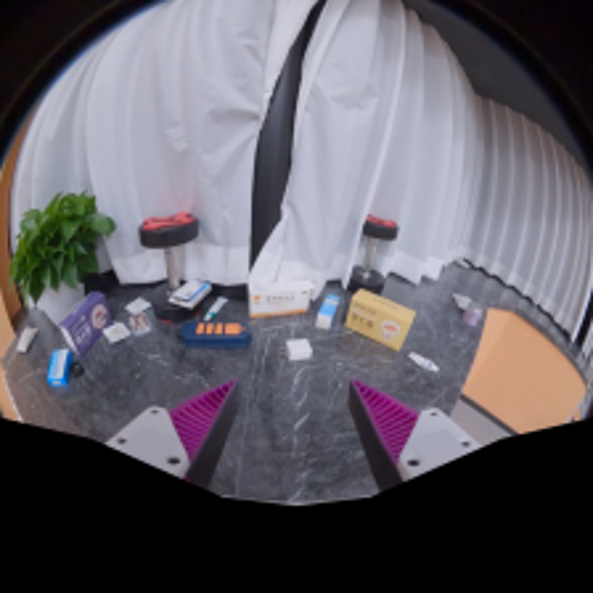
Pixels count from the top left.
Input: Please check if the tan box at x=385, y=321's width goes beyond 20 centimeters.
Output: no
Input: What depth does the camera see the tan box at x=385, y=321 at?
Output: around 563 millimeters
